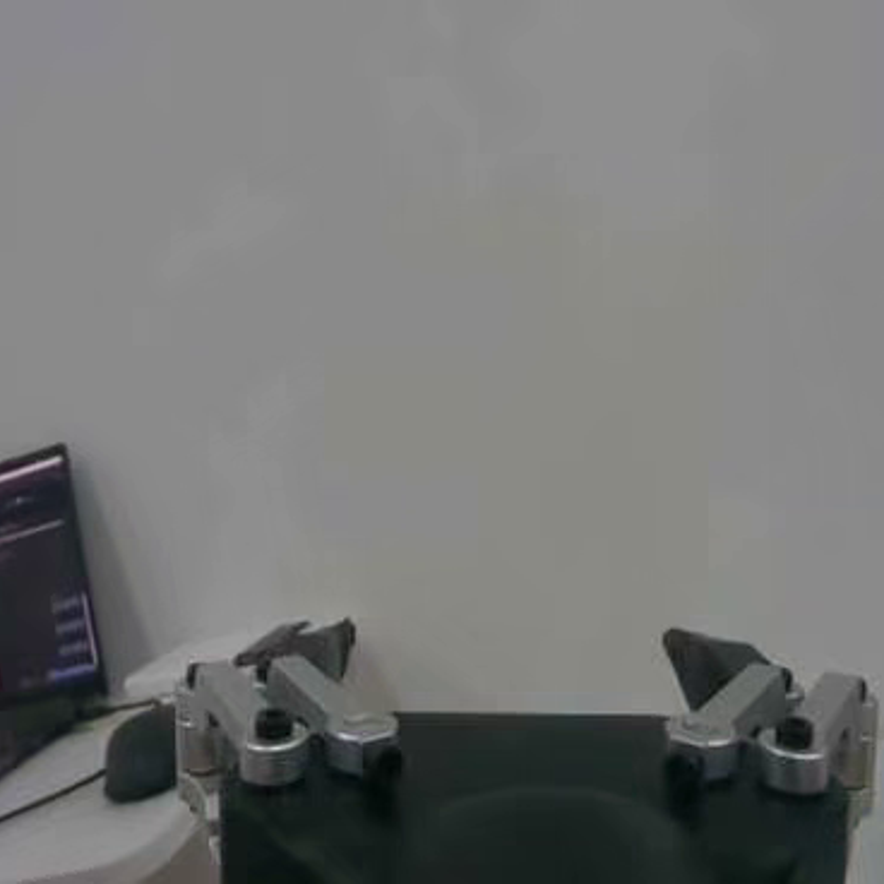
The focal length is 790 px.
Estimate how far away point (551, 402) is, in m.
0.71
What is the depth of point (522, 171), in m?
0.70
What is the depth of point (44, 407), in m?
0.81
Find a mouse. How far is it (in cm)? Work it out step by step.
Pixel: (138, 750)
Edges: (139, 714), (139, 798)
Span in pixels = 798 - 714 = 84 px
Real span: about 5.8 cm
Distance = focal length * real span / span in pixels = 790 * 5.8 / 84 = 54.5 cm
